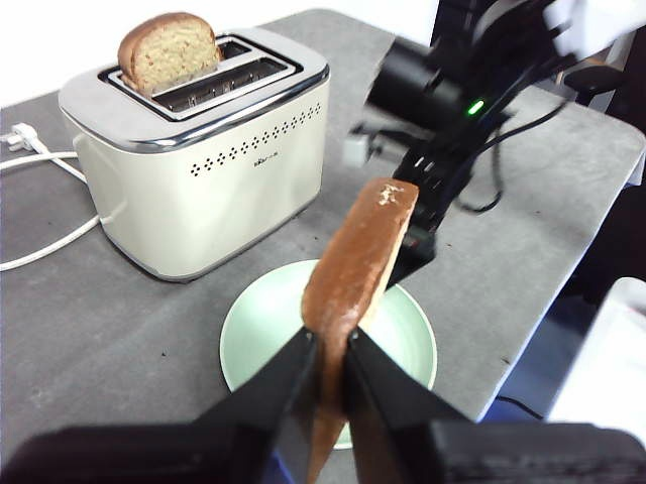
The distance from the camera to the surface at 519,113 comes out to 82 centimetres.
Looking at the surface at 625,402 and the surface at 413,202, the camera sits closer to the surface at 413,202.
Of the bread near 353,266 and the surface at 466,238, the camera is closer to the bread near 353,266.
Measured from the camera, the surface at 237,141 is 41 centimetres away.
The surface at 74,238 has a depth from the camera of 51 centimetres.
